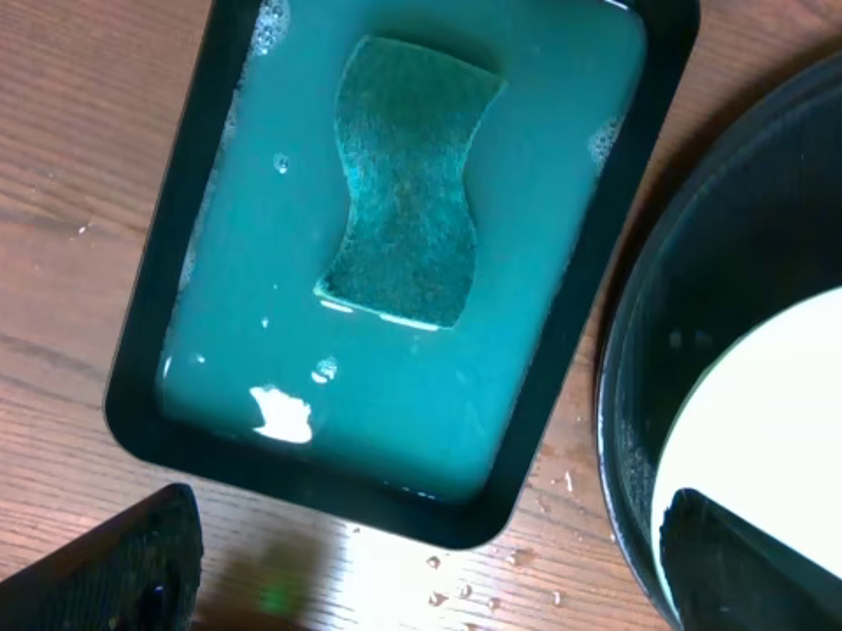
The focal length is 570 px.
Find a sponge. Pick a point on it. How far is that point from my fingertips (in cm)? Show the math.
Where the fingertips would meet: at (426, 518), depth ≈ 9.5 cm
Sponge: at (406, 184), depth ≈ 24.7 cm
Ahead = object depth − fingertip depth = 24.7 − 9.5 = 15.2 cm
Right of the fingertips ≈ -1.0 cm
Down from the fingertips ≈ -9.1 cm
Straight-line distance = √(ahead² + right² + down²) = √(15.2² + (-1.0)² + (-9.1)²) = 17.7 cm
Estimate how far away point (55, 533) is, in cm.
29.6
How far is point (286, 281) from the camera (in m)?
0.276
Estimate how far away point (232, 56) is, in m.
0.247
